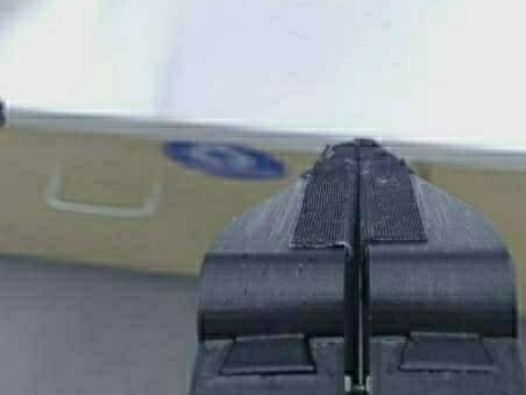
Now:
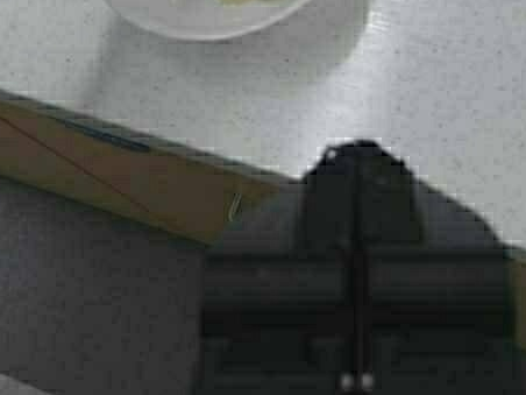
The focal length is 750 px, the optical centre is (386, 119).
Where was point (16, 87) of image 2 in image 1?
out of view
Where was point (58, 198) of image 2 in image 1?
out of view
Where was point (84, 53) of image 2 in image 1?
out of view
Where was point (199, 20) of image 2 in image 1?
out of view
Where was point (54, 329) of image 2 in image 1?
out of view
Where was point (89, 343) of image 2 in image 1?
out of view
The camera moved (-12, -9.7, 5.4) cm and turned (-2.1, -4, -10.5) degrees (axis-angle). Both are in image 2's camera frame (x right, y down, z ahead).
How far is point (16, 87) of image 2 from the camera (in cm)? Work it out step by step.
In image 1: out of view, so can't triangulate
Estimated depth ≈ 41.5 cm
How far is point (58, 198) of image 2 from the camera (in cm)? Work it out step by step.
In image 1: out of view, so can't triangulate
Estimated depth ≈ 135.6 cm
